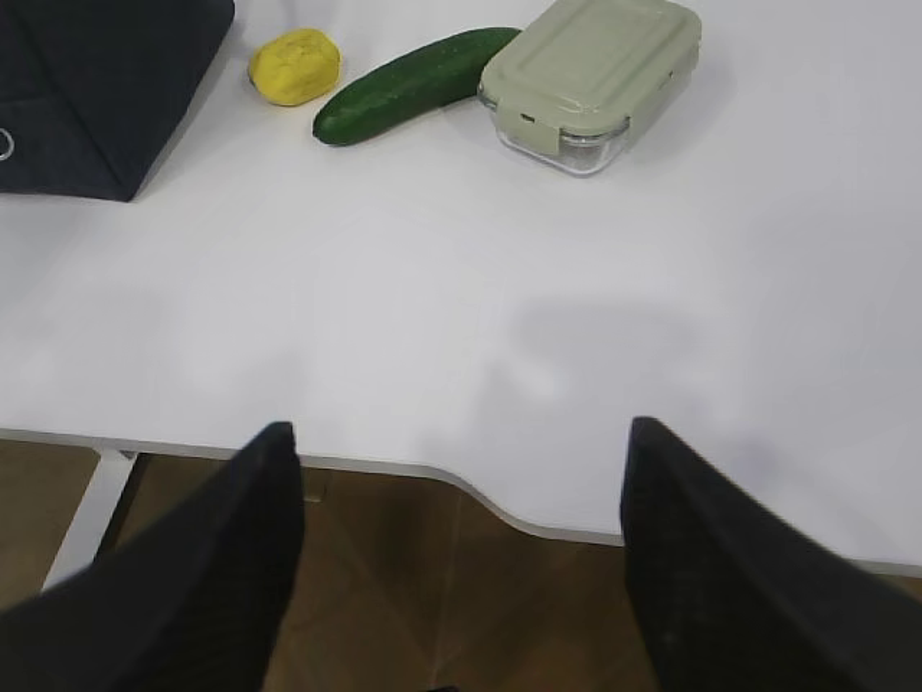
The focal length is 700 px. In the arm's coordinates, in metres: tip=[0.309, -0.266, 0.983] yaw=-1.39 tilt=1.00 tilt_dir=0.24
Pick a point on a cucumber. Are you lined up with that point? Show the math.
Cucumber: at (437, 75)
Spot straight below the gripper: (498, 654)
Error right in the picture: about -0.027 m
Error up in the picture: about 0.365 m
Picture right, in the arm's axes = (cos(yaw), sin(yaw)) = (cos(-1.39), sin(-1.39)) = (0.180, -0.984)
Picture up, in the arm's axes = (-sin(yaw), cos(yaw)) = (0.984, 0.180)
Move = error right * picture right + error up * picture up = -0.027 * (0.180, -0.984) + 0.365 * (0.984, 0.180) = (0.354, 0.092) m
Goal = tip + move = (0.309, -0.266) + (0.354, 0.092) = (0.663, -0.174) m
Length of the move = sqrt(0.354^2 + 0.092^2) = 0.366 m
Lined up (within 0.02 m)? 0.366 >= 0.02, so no
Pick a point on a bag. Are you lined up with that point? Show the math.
Bag: at (101, 75)
Spot straight below the gripper: (498, 654)
Error right in the picture: about -0.234 m
Error up in the picture: about 0.332 m
Picture right, in the arm's axes = (cos(yaw), sin(yaw)) = (cos(-1.39), sin(-1.39)) = (0.180, -0.984)
Picture up, in the arm's axes = (-sin(yaw), cos(yaw)) = (0.984, 0.180)
Move = error right * picture right + error up * picture up = -0.234 * (0.180, -0.984) + 0.332 * (0.984, 0.180) = (0.285, 0.290) m
Goal = tip + move = (0.309, -0.266) + (0.285, 0.290) = (0.594, 0.024) m
Length of the move = sqrt(0.285^2 + 0.290^2) = 0.407 m
Lined up (within 0.02 m)? 0.407 >= 0.02, so no
